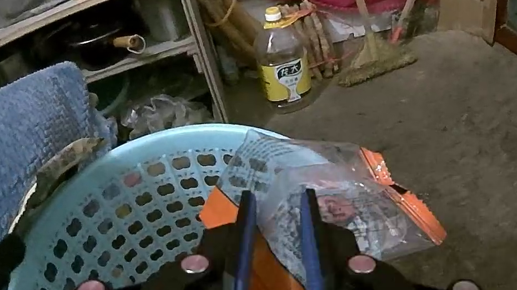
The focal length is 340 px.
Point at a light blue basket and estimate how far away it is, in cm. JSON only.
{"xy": [125, 217], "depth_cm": 28.3}
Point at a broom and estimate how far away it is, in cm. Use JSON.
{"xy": [378, 57], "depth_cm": 122.4}
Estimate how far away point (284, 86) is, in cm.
107.4
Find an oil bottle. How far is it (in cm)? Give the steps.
Location: (282, 60)
Edges: (273, 7), (290, 110)
Span in pixels = sqrt((290 - 273)^2 + (110 - 7)^2) = 104 px
Physical span ≈ 34.2 cm
Distance from the camera = focal length * physical span / span in pixels = 340 * 34.2 / 104 = 111.8 cm
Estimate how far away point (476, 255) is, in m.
0.619
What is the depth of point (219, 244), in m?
0.087
